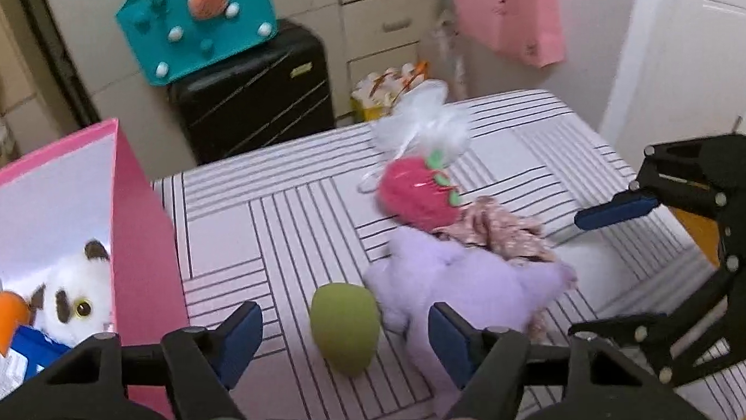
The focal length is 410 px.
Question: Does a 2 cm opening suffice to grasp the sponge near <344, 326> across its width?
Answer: Nope.

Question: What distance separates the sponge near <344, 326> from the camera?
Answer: Around 21.6 cm.

